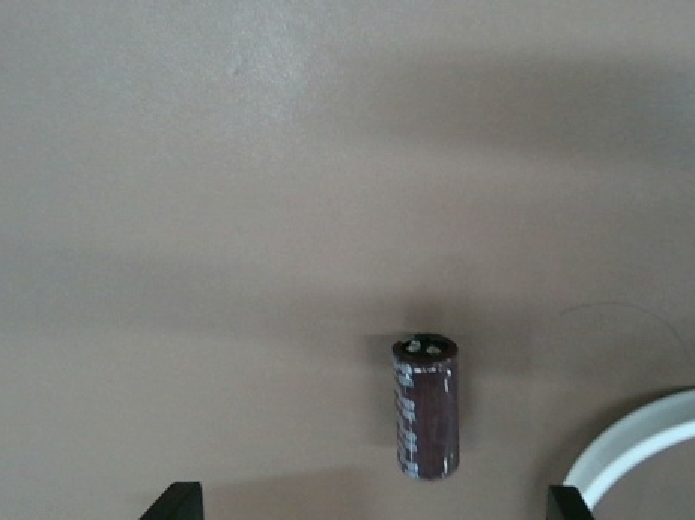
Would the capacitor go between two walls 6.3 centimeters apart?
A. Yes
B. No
A. Yes
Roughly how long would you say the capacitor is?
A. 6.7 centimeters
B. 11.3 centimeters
A. 6.7 centimeters
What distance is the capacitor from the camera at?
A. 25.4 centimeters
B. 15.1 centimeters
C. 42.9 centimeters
A. 25.4 centimeters
